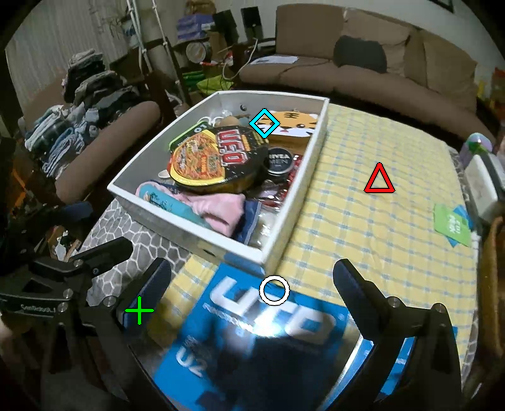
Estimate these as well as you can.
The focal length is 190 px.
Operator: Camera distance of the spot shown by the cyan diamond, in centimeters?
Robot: approx. 40.3 cm
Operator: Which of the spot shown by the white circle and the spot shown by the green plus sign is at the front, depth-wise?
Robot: the spot shown by the green plus sign
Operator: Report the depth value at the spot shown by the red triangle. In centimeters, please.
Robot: approx. 32.6 cm
